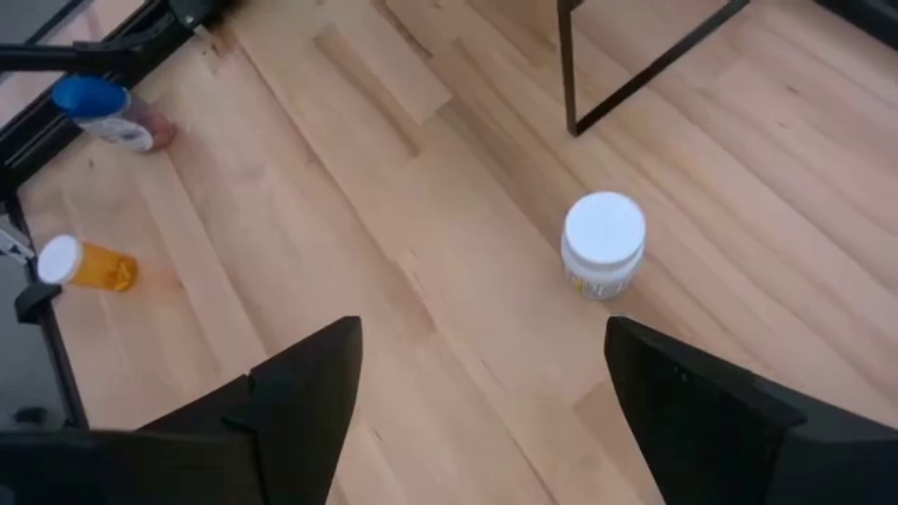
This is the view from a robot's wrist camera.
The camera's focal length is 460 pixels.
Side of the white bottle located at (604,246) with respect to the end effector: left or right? right
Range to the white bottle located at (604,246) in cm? 25.4 cm
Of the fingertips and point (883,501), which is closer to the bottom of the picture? point (883,501)
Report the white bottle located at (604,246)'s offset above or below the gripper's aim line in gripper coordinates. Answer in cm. down: 2.9 cm
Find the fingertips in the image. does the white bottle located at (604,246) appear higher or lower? higher
